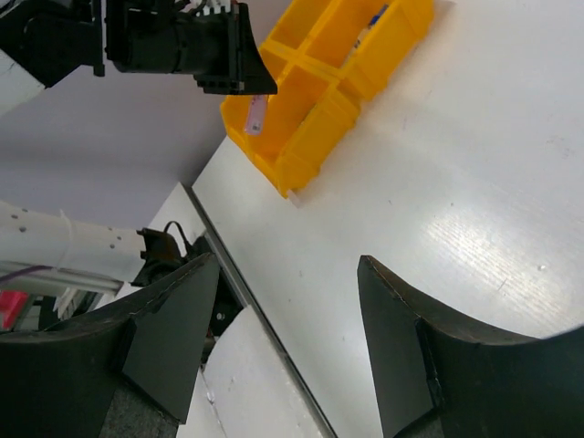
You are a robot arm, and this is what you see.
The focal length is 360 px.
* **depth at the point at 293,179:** 21.0 in
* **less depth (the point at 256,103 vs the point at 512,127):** the point at 512,127
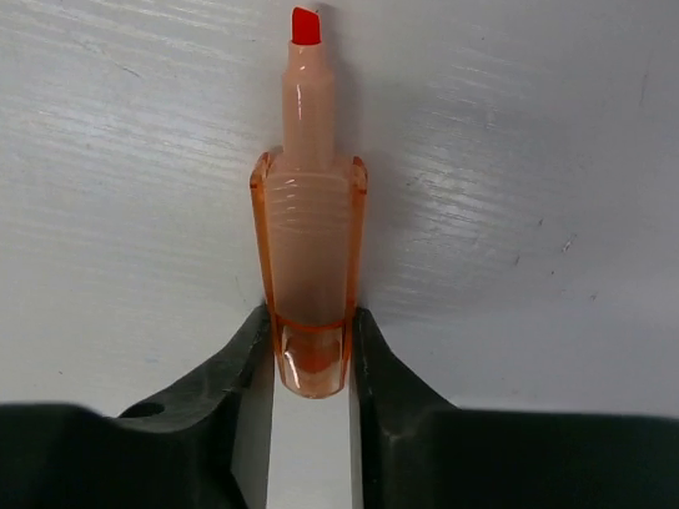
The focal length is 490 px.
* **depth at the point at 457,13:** 3.7 in
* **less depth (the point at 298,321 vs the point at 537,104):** the point at 537,104
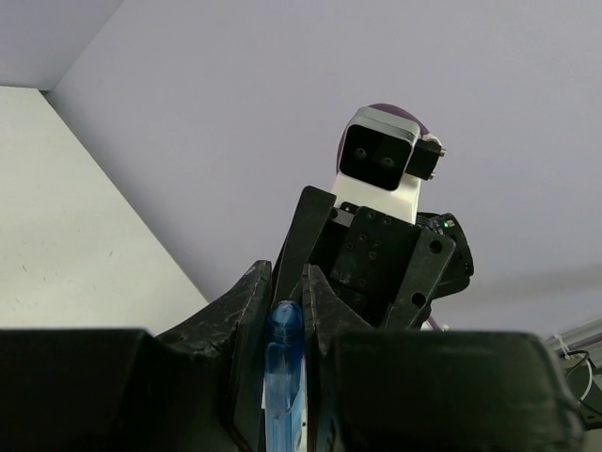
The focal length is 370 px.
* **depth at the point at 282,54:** 25.8 in
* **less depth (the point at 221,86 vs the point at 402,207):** the point at 402,207
